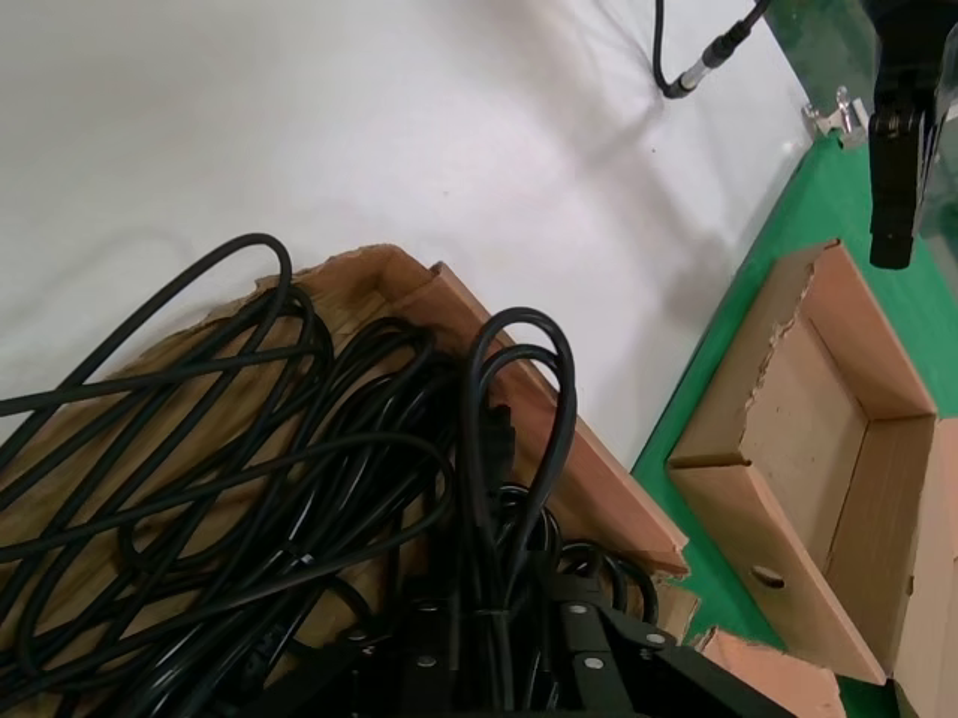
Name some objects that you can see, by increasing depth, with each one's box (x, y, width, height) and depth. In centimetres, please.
brown cardboard box: [0, 245, 687, 472]; 27.7 cm
brown cardboard box: [701, 628, 145, 90]; 28.1 cm
brown cardboard box: [671, 242, 265, 442]; 43.7 cm
metal clamp: [802, 87, 68, 63]; 63.4 cm

